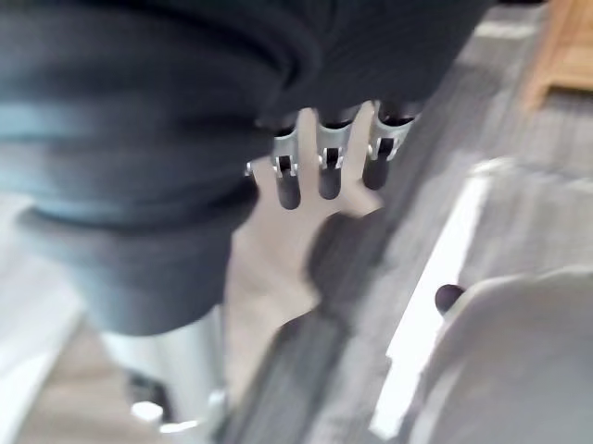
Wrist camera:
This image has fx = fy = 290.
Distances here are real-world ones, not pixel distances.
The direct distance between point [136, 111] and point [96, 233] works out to 29 mm.
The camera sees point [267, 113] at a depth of 68 mm.
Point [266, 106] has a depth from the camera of 65 mm.
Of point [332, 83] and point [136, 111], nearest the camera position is point [136, 111].
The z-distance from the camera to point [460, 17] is 67 mm.
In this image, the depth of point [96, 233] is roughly 63 mm.
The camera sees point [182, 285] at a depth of 79 mm.
